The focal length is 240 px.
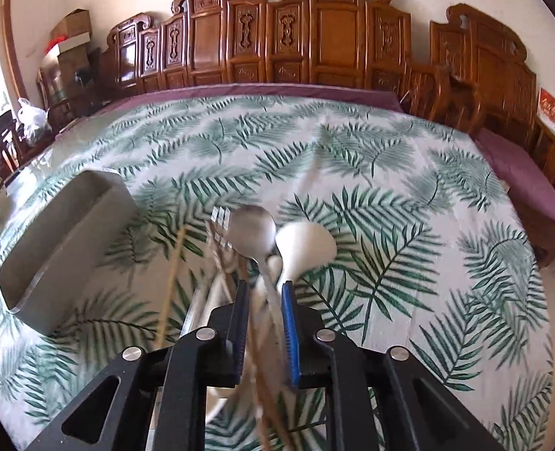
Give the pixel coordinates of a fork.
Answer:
(220, 220)

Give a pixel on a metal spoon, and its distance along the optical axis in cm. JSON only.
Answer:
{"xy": [252, 232], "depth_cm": 21.0}

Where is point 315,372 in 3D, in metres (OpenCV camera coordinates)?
(0.013, 0.047, 0.065)

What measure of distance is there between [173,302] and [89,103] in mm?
1947

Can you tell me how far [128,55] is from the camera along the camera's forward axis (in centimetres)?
115.7

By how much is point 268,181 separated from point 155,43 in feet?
5.199

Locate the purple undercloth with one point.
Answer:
(520,169)

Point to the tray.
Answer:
[64, 239]

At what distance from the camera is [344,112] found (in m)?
0.456

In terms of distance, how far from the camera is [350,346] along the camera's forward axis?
0.074m

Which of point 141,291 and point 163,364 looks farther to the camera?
point 141,291

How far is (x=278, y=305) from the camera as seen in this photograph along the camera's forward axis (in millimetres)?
174

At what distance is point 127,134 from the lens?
46.2 cm

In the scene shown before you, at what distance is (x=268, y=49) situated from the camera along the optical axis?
97.5cm

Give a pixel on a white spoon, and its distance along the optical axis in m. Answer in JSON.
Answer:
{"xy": [306, 247], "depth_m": 0.194}

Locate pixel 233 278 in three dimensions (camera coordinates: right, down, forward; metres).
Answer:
(-0.036, 0.044, 0.193)

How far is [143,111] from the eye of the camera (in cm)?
58.3

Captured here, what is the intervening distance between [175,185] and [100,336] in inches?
8.33

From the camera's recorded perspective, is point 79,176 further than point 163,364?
Yes

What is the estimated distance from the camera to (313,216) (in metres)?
0.248

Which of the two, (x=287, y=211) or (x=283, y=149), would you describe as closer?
(x=287, y=211)

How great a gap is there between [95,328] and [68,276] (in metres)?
0.062
